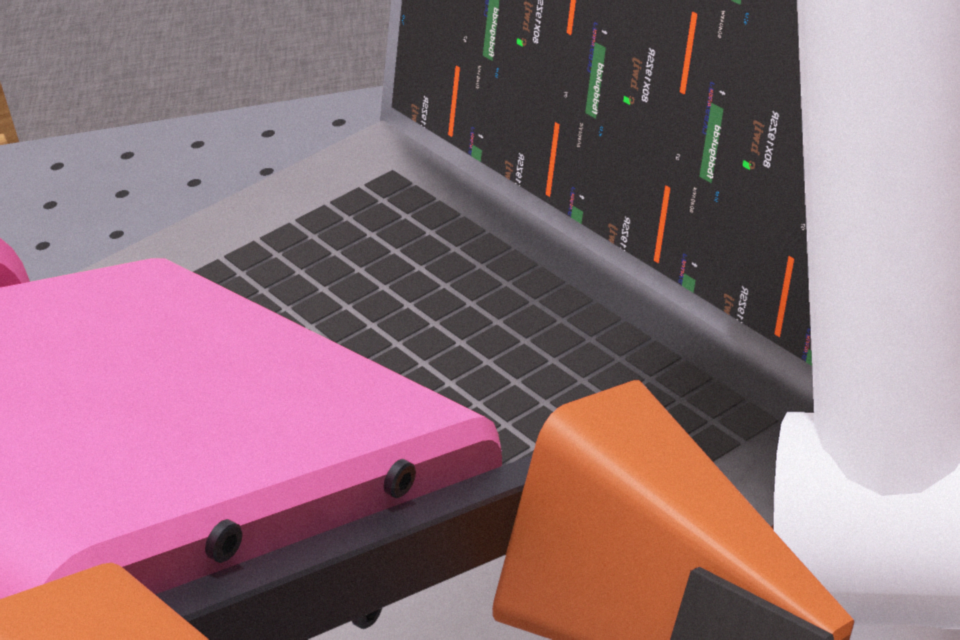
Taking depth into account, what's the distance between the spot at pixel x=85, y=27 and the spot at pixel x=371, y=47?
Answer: Between the spot at pixel x=85, y=27 and the spot at pixel x=371, y=47, the distance is 36.5 cm.
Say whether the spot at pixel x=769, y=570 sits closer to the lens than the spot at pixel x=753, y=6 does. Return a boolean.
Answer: true
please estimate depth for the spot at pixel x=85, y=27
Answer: Along the camera's viewing axis, the spot at pixel x=85, y=27 is 264.2 cm out.
